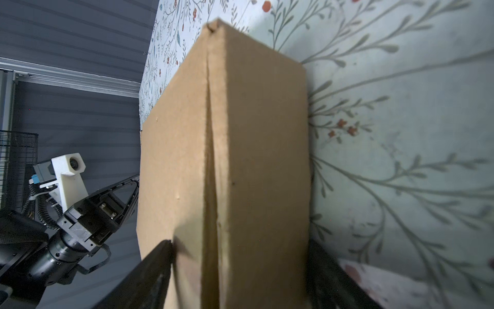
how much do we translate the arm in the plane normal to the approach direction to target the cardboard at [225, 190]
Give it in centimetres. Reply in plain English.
Just 0.4 centimetres left and 4.7 centimetres up.
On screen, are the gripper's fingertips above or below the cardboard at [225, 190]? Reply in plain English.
The gripper's fingertips appear below the cardboard at [225, 190] in the frame.
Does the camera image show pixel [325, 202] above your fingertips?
Yes.
